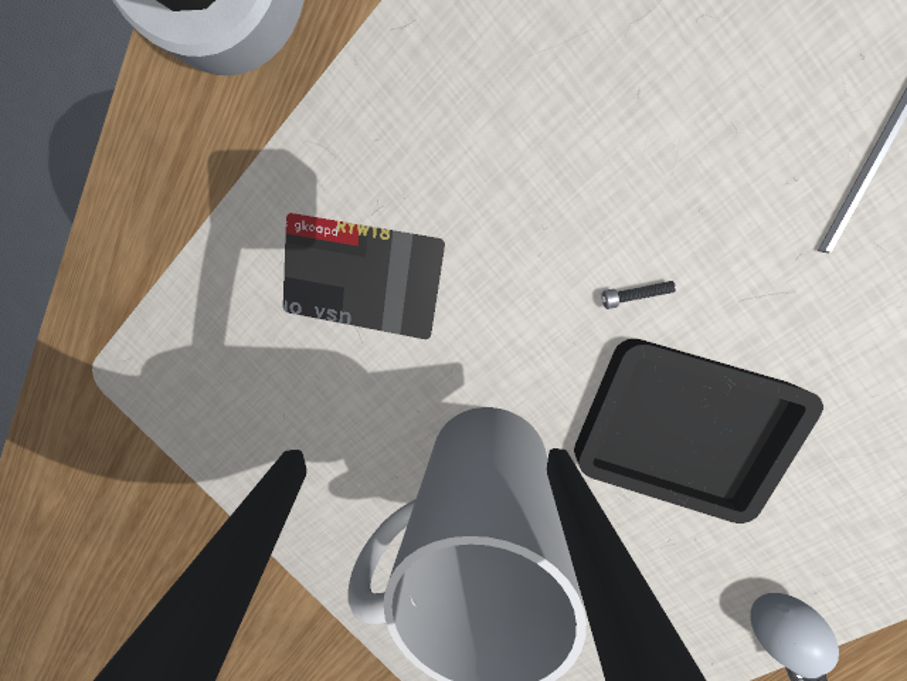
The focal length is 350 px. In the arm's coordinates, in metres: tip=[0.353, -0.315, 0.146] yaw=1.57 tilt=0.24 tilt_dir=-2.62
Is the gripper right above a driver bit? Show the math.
Driver bit: at (866, 175)
Where the gripper would land: (454, 380)
Error right in the image ≈ 0.176 m
Error up in the image ≈ 0.099 m
Image right, in the arm's axes = (cos(yaw), sin(yaw)) = (cos(1.57), sin(1.57)) = (0.001, 1.000)
Image up, in the arm's axes = (-sin(yaw), cos(yaw)) = (-1.000, 0.001)
Move = error right * image right + error up * image up = 0.176 * (0.001, 1.000) + 0.099 * (-1.000, 0.001) = (-0.099, 0.176) m
Target = tip + move = (0.353, -0.315) + (-0.099, 0.176) = (0.254, -0.139) m
Length of the move = sqrt((-0.099)^2 + 0.176^2) = 0.202 m
Lined up (within 0.02 m)? 0.202 >= 0.02, so no
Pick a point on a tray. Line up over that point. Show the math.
Tray: at (693, 430)
Where the gripper would land: (454, 380)
Error right in the image ≈ 0.127 m
Error up in the image ≈ -0.022 m
Image right, in the arm's axes = (cos(yaw), sin(yaw)) = (cos(1.57), sin(1.57)) = (0.001, 1.000)
Image up, in the arm's axes = (-sin(yaw), cos(yaw)) = (-1.000, 0.001)
Move = error right * image right + error up * image up = 0.127 * (0.001, 1.000) + (-0.022) * (-1.000, 0.001) = (0.022, 0.127) m
Target = tip + move = (0.353, -0.315) + (0.022, 0.127) = (0.375, -0.188) m
Length of the move = sqrt(0.022^2 + 0.127^2) = 0.129 m
Lined up before moving (within 0.02 m)? 0.129 >= 0.02, so no
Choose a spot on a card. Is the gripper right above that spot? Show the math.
Card: at (362, 275)
Where the gripper would land: (454, 380)
Error right in the image ≈ -0.049 m
Error up in the image ≈ 0.057 m
Image right, in the arm's axes = (cos(yaw), sin(yaw)) = (cos(1.57), sin(1.57)) = (0.001, 1.000)
Image up, in the arm's axes = (-sin(yaw), cos(yaw)) = (-1.000, 0.001)
Move = error right * image right + error up * image up = -0.049 * (0.001, 1.000) + 0.057 * (-1.000, 0.001) = (-0.057, -0.049) m
Target = tip + move = (0.353, -0.315) + (-0.057, -0.049) = (0.296, -0.364) m
Length of the move = sqrt((-0.057)^2 + (-0.049)^2) = 0.075 m
Lined up (within 0.02 m)? 0.075 >= 0.02, so no
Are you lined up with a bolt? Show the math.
Bolt: at (635, 294)
Where the gripper would land: (454, 380)
Error right in the image ≈ 0.089 m
Error up in the image ≈ 0.049 m
Image right, in the arm's axes = (cos(yaw), sin(yaw)) = (cos(1.57), sin(1.57)) = (0.001, 1.000)
Image up, in the arm's axes = (-sin(yaw), cos(yaw)) = (-1.000, 0.001)
Move = error right * image right + error up * image up = 0.089 * (0.001, 1.000) + 0.049 * (-1.000, 0.001) = (-0.049, 0.089) m
Target = tip + move = (0.353, -0.315) + (-0.049, 0.089) = (0.304, -0.226) m
Length of the move = sqrt((-0.049)^2 + 0.089^2) = 0.102 m
Lined up (within 0.02 m)? 0.102 >= 0.02, so no
